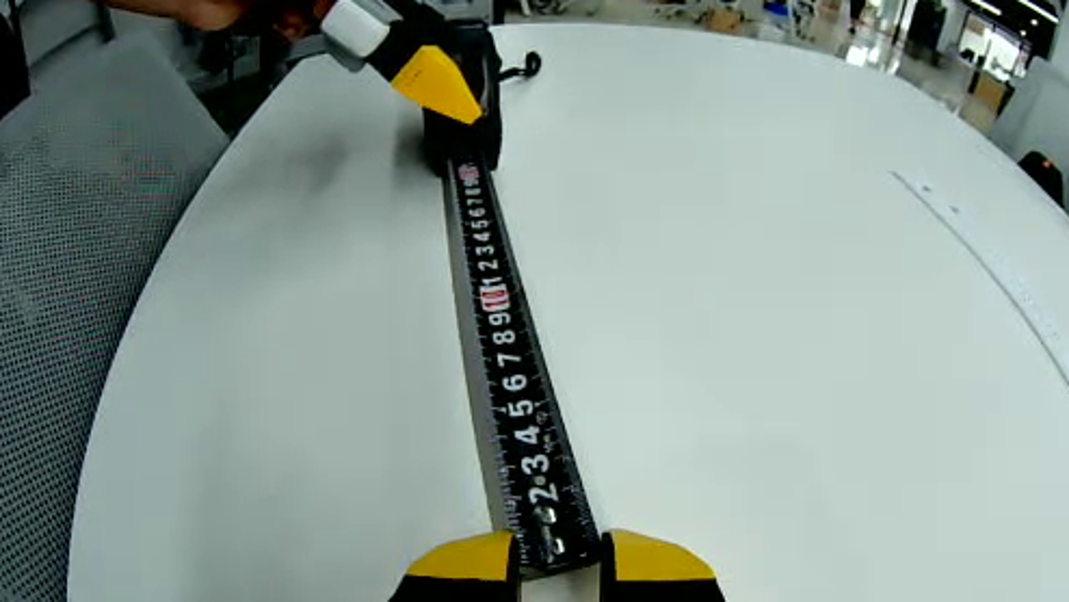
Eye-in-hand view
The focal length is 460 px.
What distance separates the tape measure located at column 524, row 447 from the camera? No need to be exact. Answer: 13cm or so.
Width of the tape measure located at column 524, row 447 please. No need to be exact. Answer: Somewhere near 3cm.
